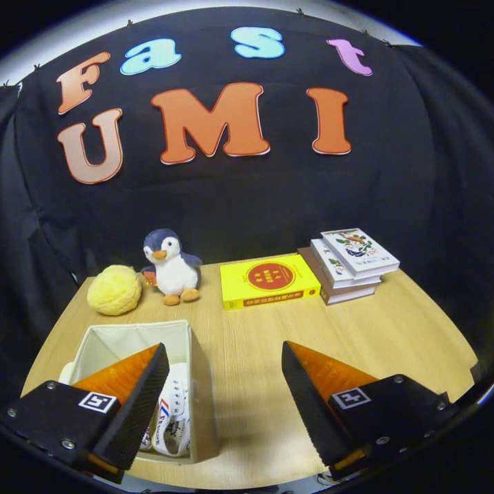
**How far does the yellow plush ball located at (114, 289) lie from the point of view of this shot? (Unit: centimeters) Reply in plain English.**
The range from the camera to the yellow plush ball located at (114, 289) is 54.7 cm.

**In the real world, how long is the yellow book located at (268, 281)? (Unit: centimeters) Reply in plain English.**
Based on the photo, the length of the yellow book located at (268, 281) is estimated at 25.7 cm.

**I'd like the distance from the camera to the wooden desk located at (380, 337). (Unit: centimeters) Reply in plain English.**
Seen from the camera, the wooden desk located at (380, 337) lies at a depth of 39.2 cm.

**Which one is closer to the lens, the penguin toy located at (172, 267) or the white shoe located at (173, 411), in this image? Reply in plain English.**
For the penguin toy located at (172, 267) versus the white shoe located at (173, 411), closer to the camera is the white shoe.

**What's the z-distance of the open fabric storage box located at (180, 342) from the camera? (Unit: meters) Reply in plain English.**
Relative to the camera, the open fabric storage box located at (180, 342) sits at a depth of 0.341 m.

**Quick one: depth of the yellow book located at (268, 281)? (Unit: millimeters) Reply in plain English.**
The yellow book located at (268, 281) has a depth from the camera of 593 mm.

